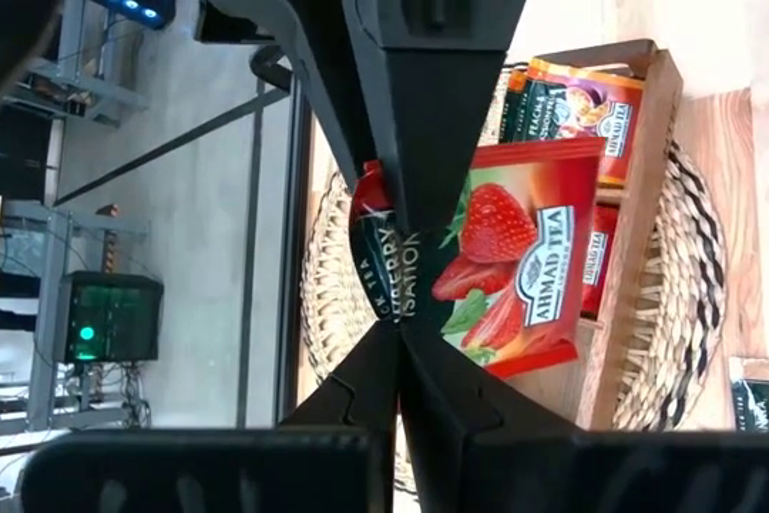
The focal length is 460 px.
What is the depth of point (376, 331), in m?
0.097
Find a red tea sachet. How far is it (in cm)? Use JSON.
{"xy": [603, 258], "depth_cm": 27.4}
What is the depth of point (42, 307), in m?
2.379
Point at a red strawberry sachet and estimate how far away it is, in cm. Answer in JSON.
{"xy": [483, 278], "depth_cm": 11.3}
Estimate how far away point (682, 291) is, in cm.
27.4
